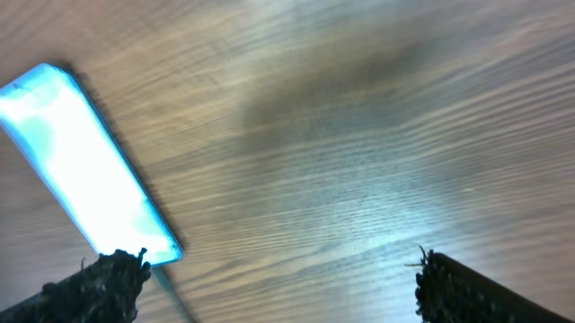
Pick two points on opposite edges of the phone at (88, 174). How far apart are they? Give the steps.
Physical span ≈ 16.6 cm
Edges: (20, 76), (152, 265)
Span in the image = √((152 - 20)² + (265 - 76)²) = 231 px
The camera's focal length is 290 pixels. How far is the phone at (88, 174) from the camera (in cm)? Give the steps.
Distance = focal length × physical span / span in the image = 290 × 16.6 / 231 = 20.8 cm
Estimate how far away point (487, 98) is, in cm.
14.7
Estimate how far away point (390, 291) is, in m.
0.208
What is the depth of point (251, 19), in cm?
15.4
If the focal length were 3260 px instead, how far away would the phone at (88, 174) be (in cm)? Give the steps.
Distance = focal length × physical span / span in the image = 3260 × 16.6 / 231 = 234.3 cm
